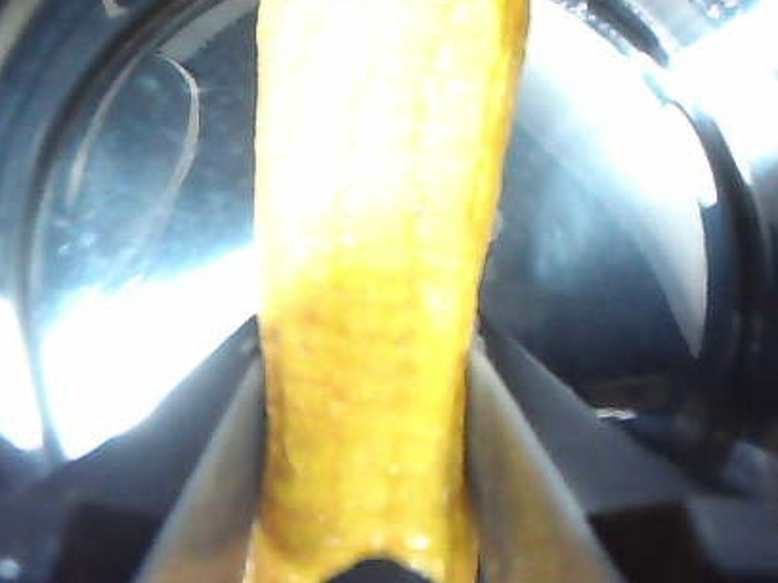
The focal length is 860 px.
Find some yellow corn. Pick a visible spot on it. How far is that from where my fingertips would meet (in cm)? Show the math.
Where the fingertips would meet: pixel (364, 335), depth ≈ 13.4 cm
Yellow corn: pixel (394, 0), depth ≈ 11.2 cm
Ahead = object depth - fingertip depth = 11.2 - 13.4 = -2.2 cm
Right of the fingertips ≈ 0.4 cm
Down from the fingertips ≈ -4.8 cm
Distance = √(ahead² + right² + down²) = √((-2.2)² + 0.4² + (-4.8)²) = 5.3 cm
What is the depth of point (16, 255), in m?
0.169
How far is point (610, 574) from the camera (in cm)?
7.2
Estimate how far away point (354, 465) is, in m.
0.112
